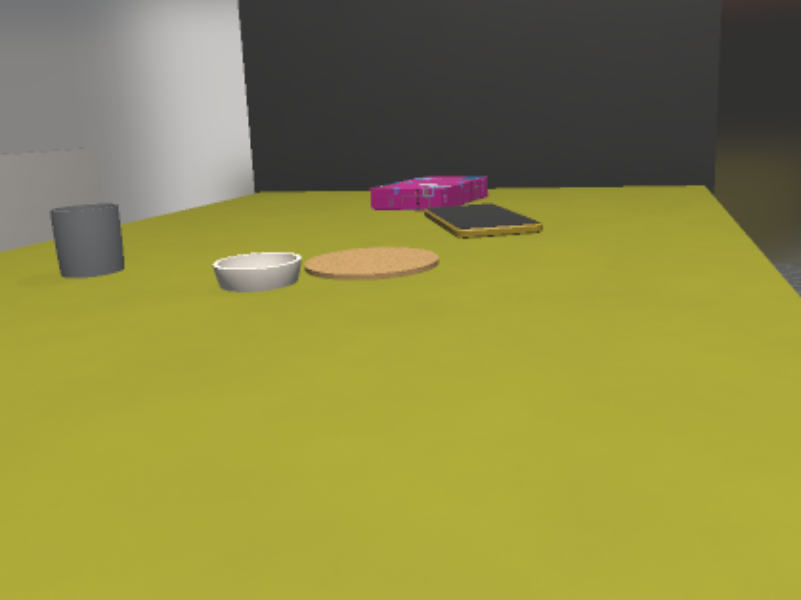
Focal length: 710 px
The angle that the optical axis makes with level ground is 15°.
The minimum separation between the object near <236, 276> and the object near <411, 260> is 0.3 inches.
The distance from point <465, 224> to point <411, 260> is 5.4 inches.
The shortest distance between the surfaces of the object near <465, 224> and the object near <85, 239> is 10.5 inches.
